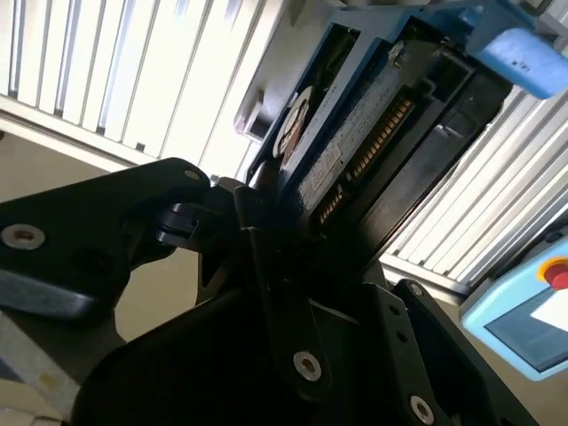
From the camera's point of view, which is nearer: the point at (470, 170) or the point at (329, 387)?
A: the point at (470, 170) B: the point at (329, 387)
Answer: B
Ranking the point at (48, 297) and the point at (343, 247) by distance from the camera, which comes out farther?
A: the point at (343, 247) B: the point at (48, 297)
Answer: A
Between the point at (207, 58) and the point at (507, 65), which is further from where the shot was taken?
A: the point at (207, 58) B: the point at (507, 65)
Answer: A
